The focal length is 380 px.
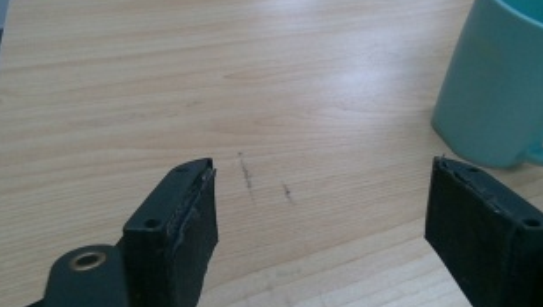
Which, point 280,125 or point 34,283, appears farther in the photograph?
point 280,125

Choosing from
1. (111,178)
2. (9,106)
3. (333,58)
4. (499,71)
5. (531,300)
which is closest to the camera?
(531,300)

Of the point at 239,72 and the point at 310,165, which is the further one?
the point at 239,72

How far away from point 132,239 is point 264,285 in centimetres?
13.3

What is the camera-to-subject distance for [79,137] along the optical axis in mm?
249

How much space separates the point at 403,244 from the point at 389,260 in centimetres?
1.4

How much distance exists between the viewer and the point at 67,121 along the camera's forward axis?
0.26 meters

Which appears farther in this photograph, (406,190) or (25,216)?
(406,190)

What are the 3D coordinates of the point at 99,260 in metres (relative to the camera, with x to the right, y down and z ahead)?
(-0.029, 0.018, 0.066)

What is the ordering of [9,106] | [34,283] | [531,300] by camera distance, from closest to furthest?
[531,300] → [34,283] → [9,106]

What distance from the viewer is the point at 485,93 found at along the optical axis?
21.8cm

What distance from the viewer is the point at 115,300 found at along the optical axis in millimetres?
56

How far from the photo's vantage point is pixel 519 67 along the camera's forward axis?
19.6 cm

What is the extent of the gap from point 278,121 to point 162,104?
8.4 cm

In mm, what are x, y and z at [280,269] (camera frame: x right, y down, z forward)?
(5, 60, 195)

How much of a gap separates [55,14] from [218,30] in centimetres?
14.6

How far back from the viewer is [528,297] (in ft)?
0.23

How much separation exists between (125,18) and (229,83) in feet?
0.43

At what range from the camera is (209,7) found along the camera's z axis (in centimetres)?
37.1

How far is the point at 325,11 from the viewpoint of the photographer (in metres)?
0.38

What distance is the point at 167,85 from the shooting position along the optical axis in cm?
29.0

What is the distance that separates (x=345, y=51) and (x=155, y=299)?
0.30 m

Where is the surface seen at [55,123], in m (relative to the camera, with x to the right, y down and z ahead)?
(-0.143, -0.020, 0.257)
